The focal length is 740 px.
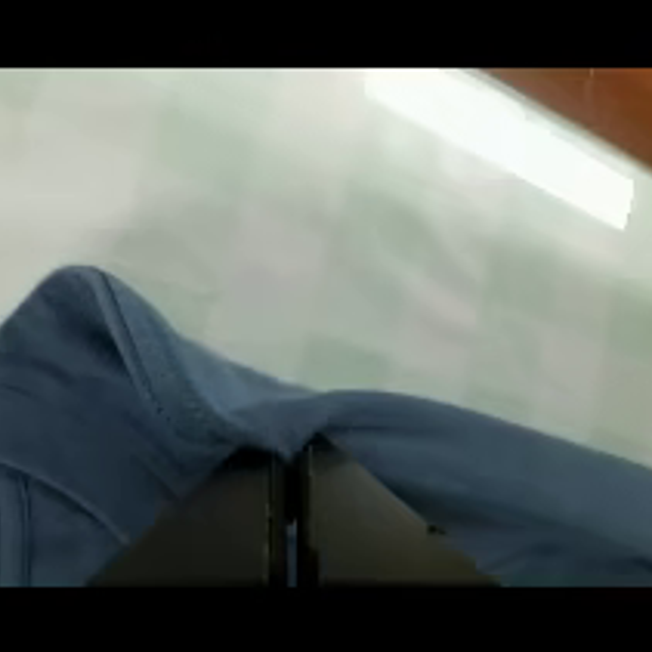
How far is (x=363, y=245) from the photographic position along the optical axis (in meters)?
0.291

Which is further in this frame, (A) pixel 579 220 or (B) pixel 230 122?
(A) pixel 579 220

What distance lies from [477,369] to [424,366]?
0.027m

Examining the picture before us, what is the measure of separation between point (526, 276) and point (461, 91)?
84 millimetres

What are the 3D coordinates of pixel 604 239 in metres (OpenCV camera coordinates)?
(0.130, -0.040, 0.351)

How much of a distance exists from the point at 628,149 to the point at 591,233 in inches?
1.98

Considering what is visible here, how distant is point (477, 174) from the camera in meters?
0.319

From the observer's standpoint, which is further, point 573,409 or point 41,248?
point 573,409

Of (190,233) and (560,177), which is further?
(560,177)

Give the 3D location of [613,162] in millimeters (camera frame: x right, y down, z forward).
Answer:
(136, -77, 356)

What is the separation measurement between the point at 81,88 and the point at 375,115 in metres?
0.114

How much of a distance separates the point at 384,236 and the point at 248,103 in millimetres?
73

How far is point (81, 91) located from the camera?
24.4 cm

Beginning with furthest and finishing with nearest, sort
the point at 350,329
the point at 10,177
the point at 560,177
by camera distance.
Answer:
the point at 560,177 > the point at 350,329 > the point at 10,177

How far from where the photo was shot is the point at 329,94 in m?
0.289

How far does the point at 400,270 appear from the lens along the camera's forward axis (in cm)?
29.8

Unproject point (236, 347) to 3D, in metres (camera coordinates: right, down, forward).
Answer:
(-0.032, 0.008, 0.264)

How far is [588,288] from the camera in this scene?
1.131 feet

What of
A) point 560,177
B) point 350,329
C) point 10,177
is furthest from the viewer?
point 560,177

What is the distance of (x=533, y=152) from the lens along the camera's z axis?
33.5 cm

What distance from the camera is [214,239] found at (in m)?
0.263

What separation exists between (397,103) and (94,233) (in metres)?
0.135

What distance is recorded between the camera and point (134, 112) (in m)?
0.252
